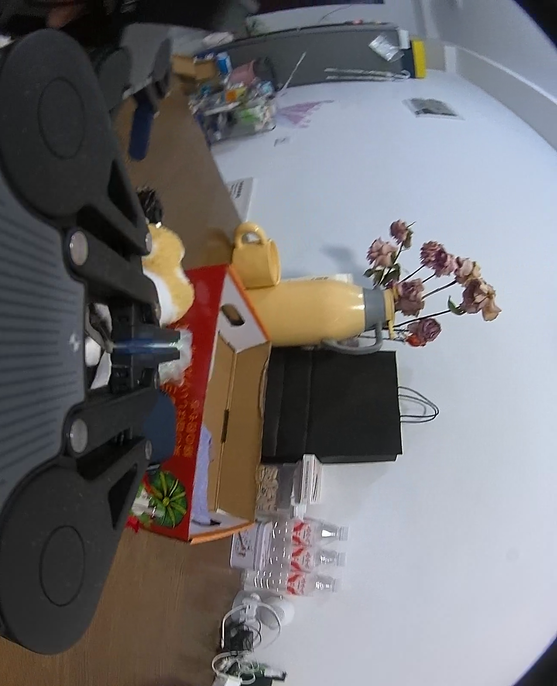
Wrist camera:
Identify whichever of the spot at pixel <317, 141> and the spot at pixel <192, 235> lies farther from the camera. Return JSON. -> {"answer": "spot at pixel <317, 141>"}
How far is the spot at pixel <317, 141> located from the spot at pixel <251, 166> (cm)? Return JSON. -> {"answer_cm": 39.4}
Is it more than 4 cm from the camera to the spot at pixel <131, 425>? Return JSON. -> {"answer": true}
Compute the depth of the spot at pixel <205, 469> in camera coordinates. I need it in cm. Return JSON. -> {"answer_cm": 43.0}
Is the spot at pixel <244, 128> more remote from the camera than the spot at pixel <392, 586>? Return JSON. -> {"answer": true}
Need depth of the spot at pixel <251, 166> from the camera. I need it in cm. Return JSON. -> {"answer_cm": 143.8}
